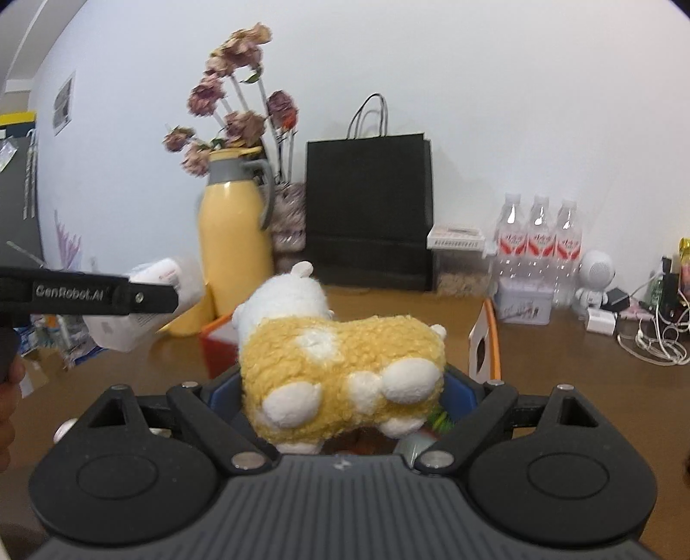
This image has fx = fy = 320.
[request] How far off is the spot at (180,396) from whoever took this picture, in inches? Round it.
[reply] 3 in.
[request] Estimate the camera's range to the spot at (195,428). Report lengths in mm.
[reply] 65 mm.
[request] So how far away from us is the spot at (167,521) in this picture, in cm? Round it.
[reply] 3 cm.
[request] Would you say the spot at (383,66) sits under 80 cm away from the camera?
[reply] Yes.
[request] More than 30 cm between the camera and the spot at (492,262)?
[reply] Yes.
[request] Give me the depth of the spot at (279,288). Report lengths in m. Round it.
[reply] 0.16 m.
